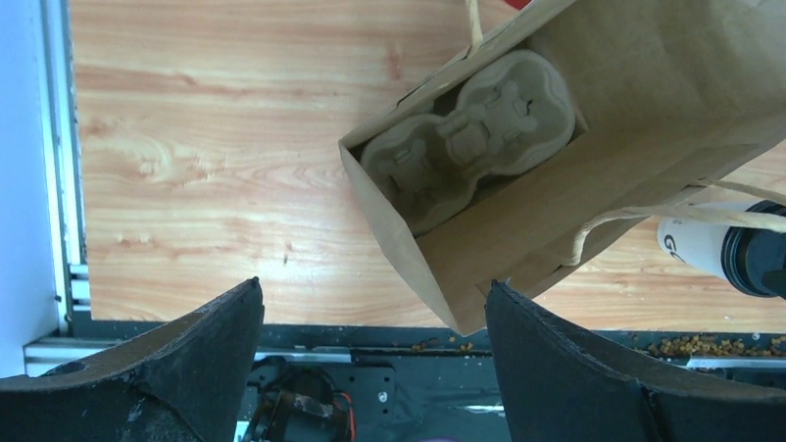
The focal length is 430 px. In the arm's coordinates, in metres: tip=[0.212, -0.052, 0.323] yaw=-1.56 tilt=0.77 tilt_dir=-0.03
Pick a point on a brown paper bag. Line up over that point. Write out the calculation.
Brown paper bag: at (668, 64)
Spot straight below the gripper: (361, 218)
Offset right in the image: about 0.192 m
Offset up in the image: about 0.117 m
Image right, in the arm's axes = (cos(yaw), sin(yaw)) = (cos(-1.56), sin(-1.56)) = (0.011, -1.000)
Image up, in the arm's axes = (-sin(yaw), cos(yaw)) = (1.000, 0.011)
Move = offset right * image right + offset up * image up = 0.192 * (0.011, -1.000) + 0.117 * (1.000, 0.011) = (0.119, -0.191) m
New position = tip + move = (0.212, -0.052) + (0.119, -0.191) = (0.331, -0.243) m
Distance to move = sqrt(0.119^2 + (-0.191)^2) = 0.225 m
Lined up before the move (within 0.02 m)? 0.225 >= 0.02, so no
